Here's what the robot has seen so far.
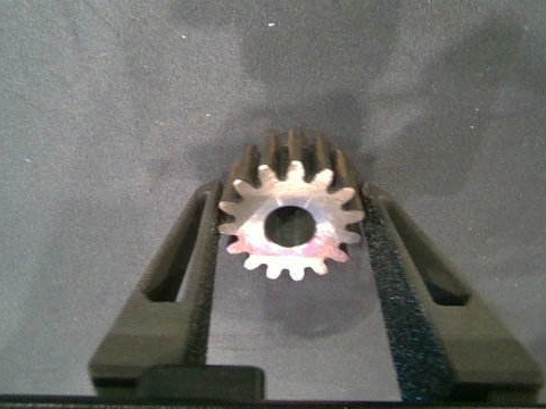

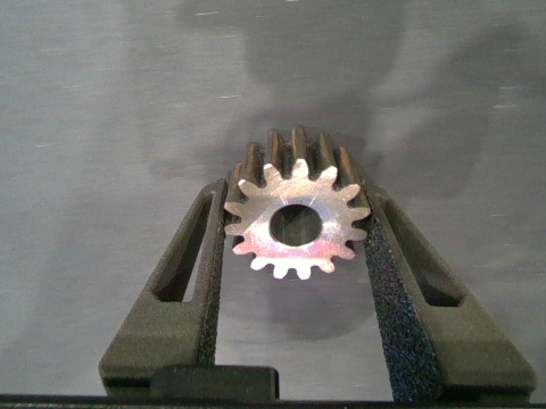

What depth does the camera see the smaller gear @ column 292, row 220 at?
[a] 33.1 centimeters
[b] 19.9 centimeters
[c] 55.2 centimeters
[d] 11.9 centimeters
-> [d] 11.9 centimeters
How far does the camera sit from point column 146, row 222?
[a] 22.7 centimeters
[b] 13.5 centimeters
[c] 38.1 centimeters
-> [b] 13.5 centimeters
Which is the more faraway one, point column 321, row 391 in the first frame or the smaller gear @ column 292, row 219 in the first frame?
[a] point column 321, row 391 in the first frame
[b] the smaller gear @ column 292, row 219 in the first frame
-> [a] point column 321, row 391 in the first frame
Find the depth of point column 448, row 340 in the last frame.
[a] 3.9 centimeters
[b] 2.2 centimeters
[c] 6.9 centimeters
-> [c] 6.9 centimeters
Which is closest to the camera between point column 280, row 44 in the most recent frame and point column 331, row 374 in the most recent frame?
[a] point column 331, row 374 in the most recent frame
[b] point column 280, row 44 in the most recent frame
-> [b] point column 280, row 44 in the most recent frame
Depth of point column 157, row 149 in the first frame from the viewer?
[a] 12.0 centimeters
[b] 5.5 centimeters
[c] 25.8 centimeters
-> [a] 12.0 centimeters
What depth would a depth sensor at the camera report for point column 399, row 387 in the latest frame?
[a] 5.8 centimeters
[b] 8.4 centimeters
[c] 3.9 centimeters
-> [b] 8.4 centimeters
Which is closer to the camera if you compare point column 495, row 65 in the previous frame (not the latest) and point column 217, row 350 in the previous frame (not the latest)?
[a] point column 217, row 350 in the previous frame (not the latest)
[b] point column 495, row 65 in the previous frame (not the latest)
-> [b] point column 495, row 65 in the previous frame (not the latest)
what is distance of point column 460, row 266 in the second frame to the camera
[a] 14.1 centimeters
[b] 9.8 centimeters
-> [a] 14.1 centimeters
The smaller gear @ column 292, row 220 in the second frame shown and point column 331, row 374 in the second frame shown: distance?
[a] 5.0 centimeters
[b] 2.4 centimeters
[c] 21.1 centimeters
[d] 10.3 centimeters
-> [d] 10.3 centimeters
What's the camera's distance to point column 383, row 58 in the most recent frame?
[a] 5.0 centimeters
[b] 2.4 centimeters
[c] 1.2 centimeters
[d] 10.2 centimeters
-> [d] 10.2 centimeters
